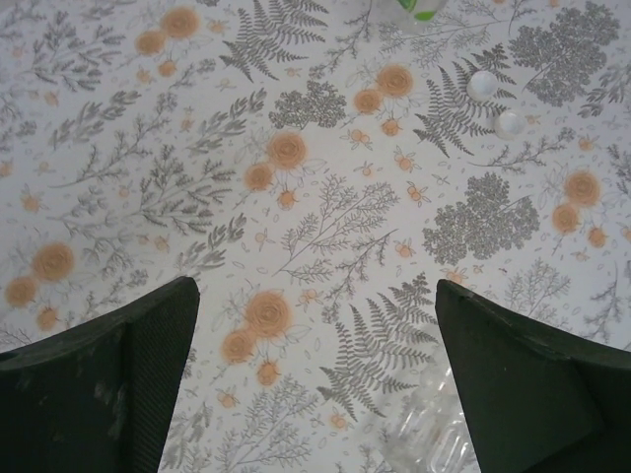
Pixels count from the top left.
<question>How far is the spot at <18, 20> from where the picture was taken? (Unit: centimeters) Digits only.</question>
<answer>42.7</answer>
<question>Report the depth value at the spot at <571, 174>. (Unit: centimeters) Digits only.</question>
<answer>42.2</answer>
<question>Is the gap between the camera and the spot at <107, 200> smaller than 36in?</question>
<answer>Yes.</answer>
